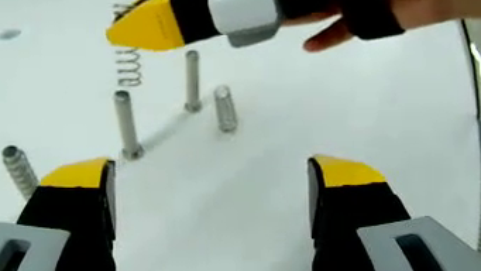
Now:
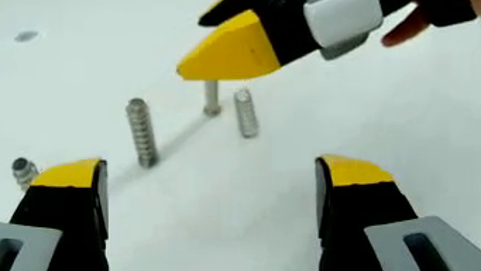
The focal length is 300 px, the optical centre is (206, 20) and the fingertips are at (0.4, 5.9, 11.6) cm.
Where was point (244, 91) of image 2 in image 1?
[223, 88]
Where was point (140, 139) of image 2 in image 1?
[124, 131]
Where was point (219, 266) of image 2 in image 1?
[205, 256]
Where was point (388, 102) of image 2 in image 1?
[365, 102]
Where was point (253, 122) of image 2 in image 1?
[232, 117]
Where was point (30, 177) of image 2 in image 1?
[22, 165]
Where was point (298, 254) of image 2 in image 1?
[283, 246]
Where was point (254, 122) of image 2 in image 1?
[233, 118]
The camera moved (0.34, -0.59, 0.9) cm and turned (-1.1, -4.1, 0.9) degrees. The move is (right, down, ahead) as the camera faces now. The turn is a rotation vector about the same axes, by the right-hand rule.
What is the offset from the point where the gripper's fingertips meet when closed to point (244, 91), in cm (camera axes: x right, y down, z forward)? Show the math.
Match in image 1: (223, 88)
Lens distortion: small
Corrected for the turn = (223, 88) rotated by (1.1, 4.1, -0.9) degrees = (246, 82)
Disparity in y = 82 - 91 = -9 px, too small to triangulate
Estimated depth ≈ 27.4 cm
Right of the camera ≈ 3.6 cm
Down from the camera ≈ 6.6 cm
From the fingertips = (right, down, depth) - fingertips = (3.6, 6.6, 27.4) - (0.4, 5.9, 11.6) = (3.2, 0.7, 15.8) cm
Would the fingertips close on that exact spot? no
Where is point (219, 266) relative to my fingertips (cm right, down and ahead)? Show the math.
Match in image 1: (205, 256)
Lens distortion: too large to triangulate
Estimated depth ≈ 12.8 cm
Right of the camera ≈ 0.8 cm
Down from the camera ≈ 14.0 cm
From the fingertips = (right, down, depth) - fingertips = (0.8, 14.0, 12.8) - (0.4, 5.9, 11.6) = (0.4, 8.1, 1.2) cm
Would the fingertips close on that exact spot? no
